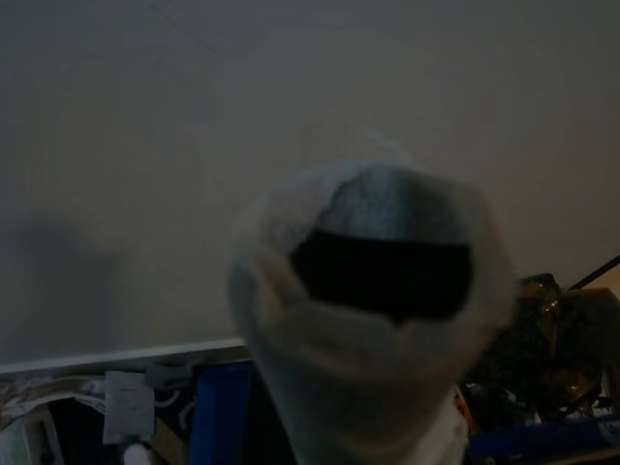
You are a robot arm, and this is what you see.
**What is the true 3D distance from the surface at x=103, y=33 to the surface at x=544, y=213, in m? A rough figure will do.**
0.50

**How far does the surface at x=67, y=120 lie from the point of view of this shot, in m? A rough figure will do.**
0.28

**The surface at x=83, y=179 and the surface at x=544, y=213: which of them is farther from the lens?**
surface at x=544, y=213

**Could you check if the surface at x=480, y=95 is closer to the camera than 0.2 meters? Write 1 for yes and 0 for no.**
0

